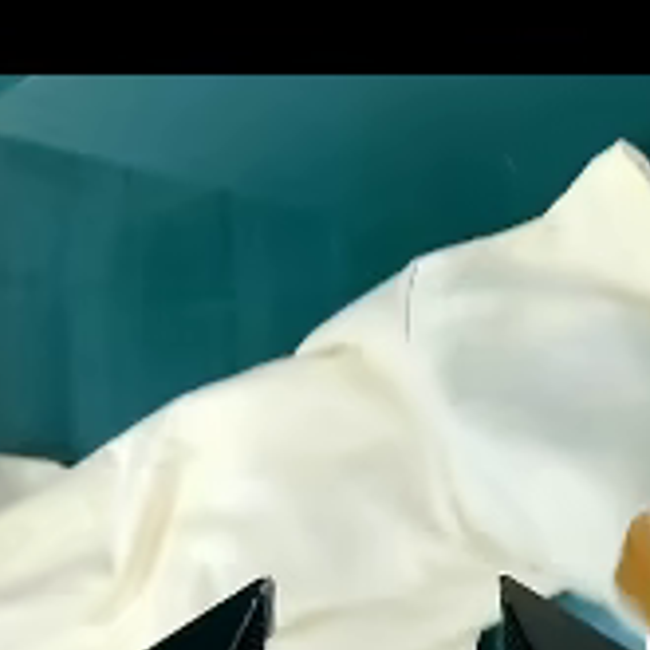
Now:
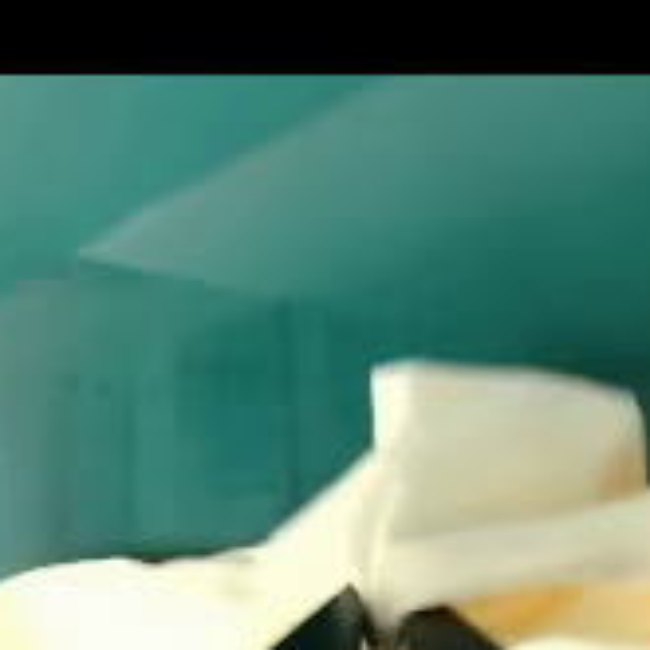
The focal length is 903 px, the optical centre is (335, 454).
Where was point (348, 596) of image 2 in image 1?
on the gripper
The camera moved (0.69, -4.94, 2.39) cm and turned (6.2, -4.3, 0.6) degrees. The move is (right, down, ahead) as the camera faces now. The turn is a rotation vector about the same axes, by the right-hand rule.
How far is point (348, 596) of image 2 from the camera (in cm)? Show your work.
Match in image 1: it moves with the camera, so can't triangulate
Estimated depth: about 15.4 cm
